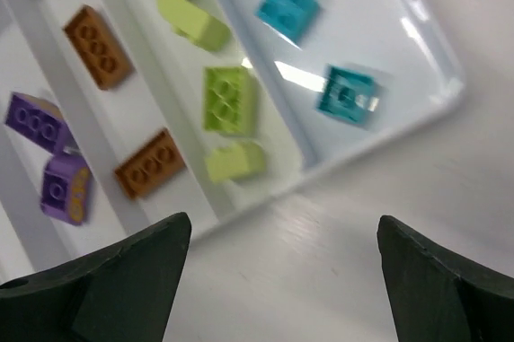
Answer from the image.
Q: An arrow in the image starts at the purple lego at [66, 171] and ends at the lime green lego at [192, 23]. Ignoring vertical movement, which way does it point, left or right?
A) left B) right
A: B
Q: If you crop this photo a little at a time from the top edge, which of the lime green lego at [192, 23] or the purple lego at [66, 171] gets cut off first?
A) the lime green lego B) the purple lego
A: A
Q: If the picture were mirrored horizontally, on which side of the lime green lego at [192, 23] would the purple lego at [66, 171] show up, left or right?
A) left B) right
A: B
